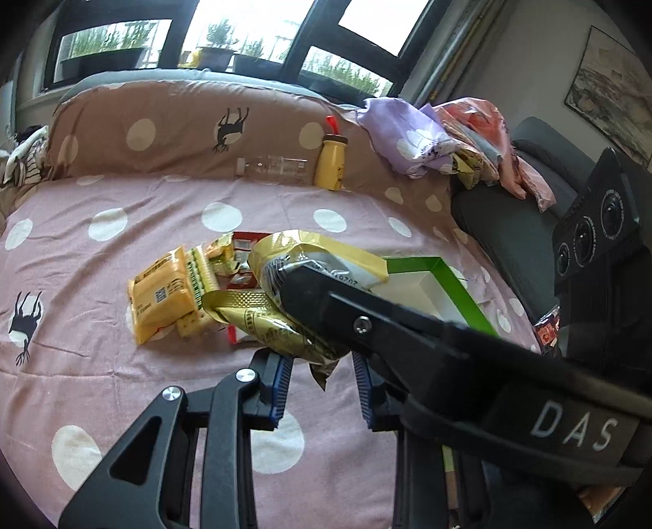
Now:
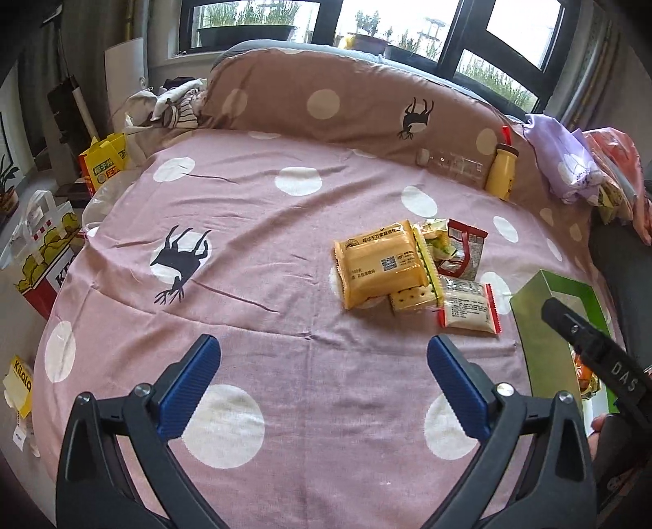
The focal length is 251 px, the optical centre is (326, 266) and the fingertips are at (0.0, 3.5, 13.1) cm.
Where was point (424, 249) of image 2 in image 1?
[203, 270]
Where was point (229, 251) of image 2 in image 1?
[52, 309]
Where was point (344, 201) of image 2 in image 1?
[144, 236]
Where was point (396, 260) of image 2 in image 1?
[165, 290]
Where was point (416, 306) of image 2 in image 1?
[199, 329]
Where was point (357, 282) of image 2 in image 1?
[140, 317]
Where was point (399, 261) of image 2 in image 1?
[168, 290]
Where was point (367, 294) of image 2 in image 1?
[155, 326]
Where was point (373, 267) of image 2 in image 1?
[149, 301]
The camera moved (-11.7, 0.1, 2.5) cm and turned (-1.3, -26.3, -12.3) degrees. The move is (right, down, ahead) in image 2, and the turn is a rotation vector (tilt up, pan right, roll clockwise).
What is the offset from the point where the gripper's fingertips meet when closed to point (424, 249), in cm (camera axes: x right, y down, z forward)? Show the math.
Match in image 1: (203, 270)
Lens distortion: too large to triangulate
Estimated depth ≈ 26.5 cm
Right of the camera ≈ 10.9 cm
Down from the camera ≈ -1.9 cm
Offset = (right, down, depth) - fingertips = (10.9, -1.9, 26.5) - (0.0, 3.5, 13.1) = (10.9, -5.4, 13.4) cm
Between the fingers? no
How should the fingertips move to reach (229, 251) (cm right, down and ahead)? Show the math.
Match in image 1: (52, 309)
Lens distortion: too large to triangulate
Estimated depth ≈ 24.7 cm
Right of the camera ≈ -10.2 cm
Down from the camera ≈ -1.5 cm
Offset = (right, down, depth) - fingertips = (-10.2, -1.5, 24.7) - (0.0, 3.5, 13.1) = (-10.2, -5.0, 11.6) cm
Between the fingers? no
